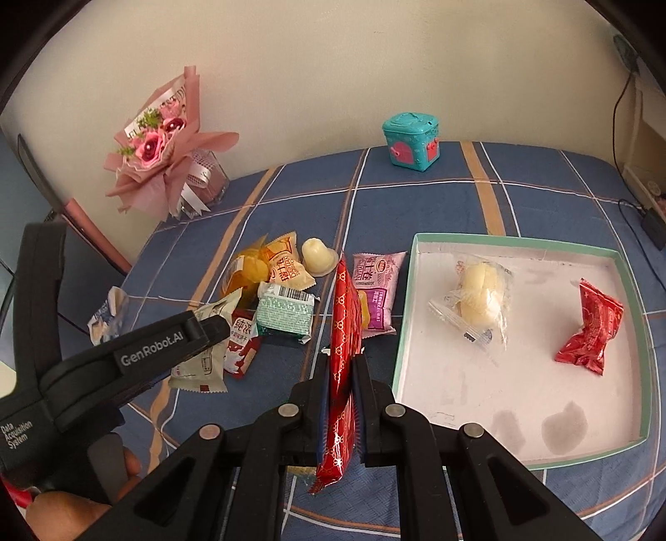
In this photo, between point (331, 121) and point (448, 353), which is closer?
point (448, 353)

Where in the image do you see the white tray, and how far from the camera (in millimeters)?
(421,246), 281 millimeters

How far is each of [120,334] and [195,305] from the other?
0.265 metres

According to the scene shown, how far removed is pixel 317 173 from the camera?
465 mm

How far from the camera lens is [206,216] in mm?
530

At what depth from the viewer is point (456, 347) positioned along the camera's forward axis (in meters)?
0.222

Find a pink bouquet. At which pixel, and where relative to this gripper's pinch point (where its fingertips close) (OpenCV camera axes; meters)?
(162, 142), offset (-0.334, -0.325, 0.210)

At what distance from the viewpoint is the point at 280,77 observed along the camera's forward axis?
0.384m

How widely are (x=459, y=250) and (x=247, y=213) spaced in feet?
1.265

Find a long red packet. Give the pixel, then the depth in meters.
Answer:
(344,333), 0.118 meters

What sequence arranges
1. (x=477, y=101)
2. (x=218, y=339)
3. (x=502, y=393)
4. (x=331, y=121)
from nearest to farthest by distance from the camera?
(x=218, y=339) < (x=502, y=393) < (x=477, y=101) < (x=331, y=121)

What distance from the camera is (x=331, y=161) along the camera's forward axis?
18.89 inches

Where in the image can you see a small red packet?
(593, 329)

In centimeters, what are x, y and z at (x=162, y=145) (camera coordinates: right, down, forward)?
(-32.8, -27.7, 33.6)

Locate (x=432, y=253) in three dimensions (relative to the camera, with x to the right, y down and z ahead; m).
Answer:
(0.111, -0.047, 0.284)

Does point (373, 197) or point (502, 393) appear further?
point (373, 197)

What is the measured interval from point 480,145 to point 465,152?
0.053 meters

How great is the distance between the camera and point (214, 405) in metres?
0.264

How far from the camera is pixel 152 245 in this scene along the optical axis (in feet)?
1.898

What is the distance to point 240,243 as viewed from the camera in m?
0.415

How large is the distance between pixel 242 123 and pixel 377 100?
0.319 metres

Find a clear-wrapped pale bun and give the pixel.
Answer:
[483, 300]

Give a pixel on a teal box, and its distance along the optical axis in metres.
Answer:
(412, 142), 0.339 metres
